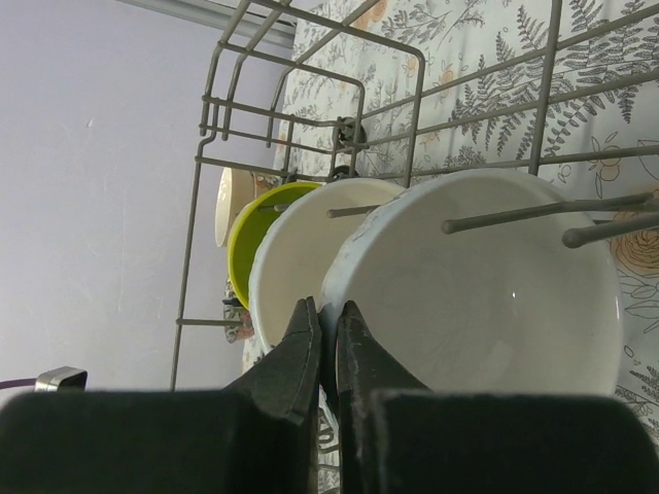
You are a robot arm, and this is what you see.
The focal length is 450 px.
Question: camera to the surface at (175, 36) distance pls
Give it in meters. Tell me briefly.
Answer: Estimated at 0.679 m.

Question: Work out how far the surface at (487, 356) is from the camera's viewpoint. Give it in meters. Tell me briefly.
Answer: Somewhere near 0.180 m.

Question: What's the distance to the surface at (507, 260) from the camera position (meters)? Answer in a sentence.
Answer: The depth is 0.172 m.

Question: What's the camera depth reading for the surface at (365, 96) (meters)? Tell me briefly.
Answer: About 0.459 m from the camera.

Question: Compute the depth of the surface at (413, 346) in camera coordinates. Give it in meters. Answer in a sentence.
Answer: The depth is 0.174 m.

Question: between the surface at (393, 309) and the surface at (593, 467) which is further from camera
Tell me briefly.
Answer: The surface at (393, 309), I'd say.

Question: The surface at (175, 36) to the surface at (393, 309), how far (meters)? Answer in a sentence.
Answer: I get 0.669 m.

